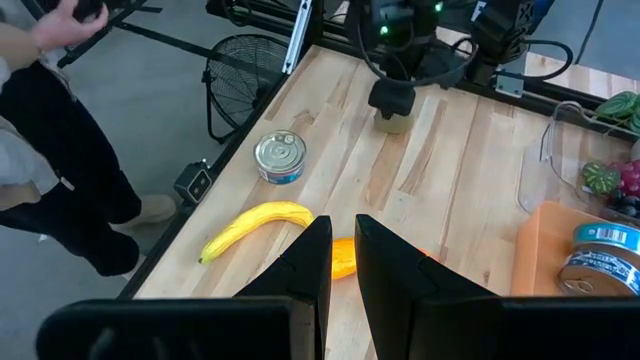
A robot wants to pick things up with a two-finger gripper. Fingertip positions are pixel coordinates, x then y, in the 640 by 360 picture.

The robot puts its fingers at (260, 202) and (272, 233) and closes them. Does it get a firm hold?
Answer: Yes

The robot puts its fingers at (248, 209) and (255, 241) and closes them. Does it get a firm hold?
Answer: Yes

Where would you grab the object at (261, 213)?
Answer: [[244, 207], [259, 244]]

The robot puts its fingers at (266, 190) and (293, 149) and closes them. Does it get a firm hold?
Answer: No

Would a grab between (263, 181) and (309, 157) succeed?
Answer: Yes

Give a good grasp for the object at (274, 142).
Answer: [[255, 170], [308, 164]]

